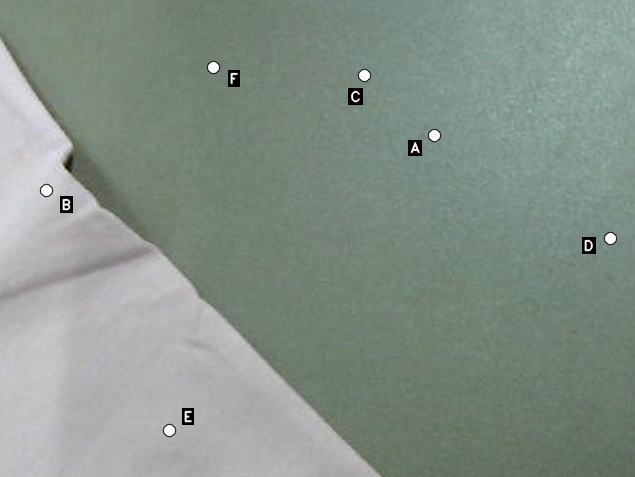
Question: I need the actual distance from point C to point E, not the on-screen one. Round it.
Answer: 11 centimeters

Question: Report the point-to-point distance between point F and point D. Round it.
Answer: 12 centimeters

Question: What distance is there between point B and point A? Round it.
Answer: 11 centimeters

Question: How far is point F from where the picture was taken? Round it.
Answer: 20 centimeters

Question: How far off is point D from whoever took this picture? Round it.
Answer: 18 centimeters

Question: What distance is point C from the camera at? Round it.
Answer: 20 centimeters

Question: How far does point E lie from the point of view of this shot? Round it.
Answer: 18 centimeters

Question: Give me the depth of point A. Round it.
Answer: 19 centimeters

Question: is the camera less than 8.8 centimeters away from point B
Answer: nope

